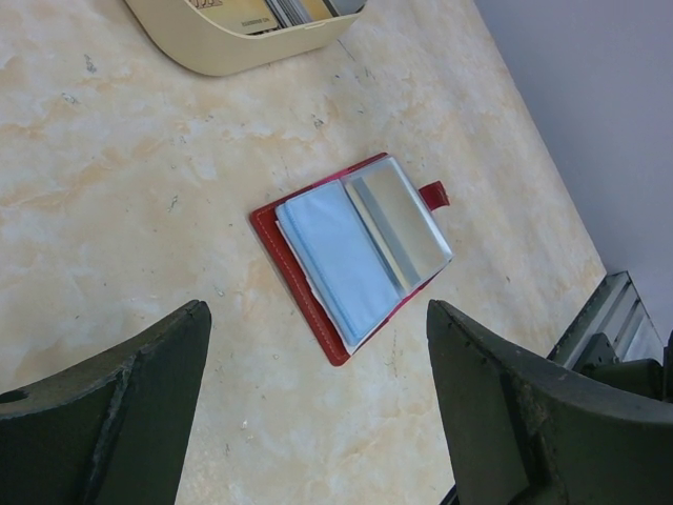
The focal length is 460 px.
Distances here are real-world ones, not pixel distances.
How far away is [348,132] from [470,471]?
0.939 ft

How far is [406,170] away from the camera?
0.390 meters

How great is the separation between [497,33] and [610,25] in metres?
0.147

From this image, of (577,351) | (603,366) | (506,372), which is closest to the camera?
(506,372)

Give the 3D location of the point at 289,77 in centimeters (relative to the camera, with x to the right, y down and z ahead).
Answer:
(-3.4, -12.7, 32.8)

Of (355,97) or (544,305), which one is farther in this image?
(544,305)

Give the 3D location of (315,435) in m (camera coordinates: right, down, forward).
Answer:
(-0.011, 0.099, 0.244)

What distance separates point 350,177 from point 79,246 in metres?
0.184

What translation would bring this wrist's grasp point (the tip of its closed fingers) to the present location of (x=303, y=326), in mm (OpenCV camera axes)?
(-13, 23, 113)

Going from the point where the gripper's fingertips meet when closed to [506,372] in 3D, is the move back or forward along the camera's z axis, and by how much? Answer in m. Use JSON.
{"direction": "back", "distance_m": 0.060}

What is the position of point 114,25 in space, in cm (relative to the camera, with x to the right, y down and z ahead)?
(-12.3, -12.5, 24.3)

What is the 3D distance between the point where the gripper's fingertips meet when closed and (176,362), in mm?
51

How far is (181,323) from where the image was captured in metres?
0.118

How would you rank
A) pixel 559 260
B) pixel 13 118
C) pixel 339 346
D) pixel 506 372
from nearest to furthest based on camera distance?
pixel 506 372, pixel 13 118, pixel 339 346, pixel 559 260

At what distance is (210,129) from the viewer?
26.4 centimetres

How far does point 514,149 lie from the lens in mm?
575

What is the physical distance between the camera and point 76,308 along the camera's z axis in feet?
0.609

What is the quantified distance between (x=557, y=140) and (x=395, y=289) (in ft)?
1.752

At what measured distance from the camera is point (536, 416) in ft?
0.250

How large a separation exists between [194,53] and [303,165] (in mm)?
97

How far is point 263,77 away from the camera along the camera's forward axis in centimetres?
31.0

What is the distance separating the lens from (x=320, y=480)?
0.237 metres

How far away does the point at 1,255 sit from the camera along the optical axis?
0.173 m

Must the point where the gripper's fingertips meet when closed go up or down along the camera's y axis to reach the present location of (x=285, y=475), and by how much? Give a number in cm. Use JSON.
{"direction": "down", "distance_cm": 9.2}

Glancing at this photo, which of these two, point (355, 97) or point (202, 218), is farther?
point (355, 97)

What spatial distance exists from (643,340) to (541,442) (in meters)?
0.691

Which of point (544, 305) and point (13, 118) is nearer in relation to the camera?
point (13, 118)
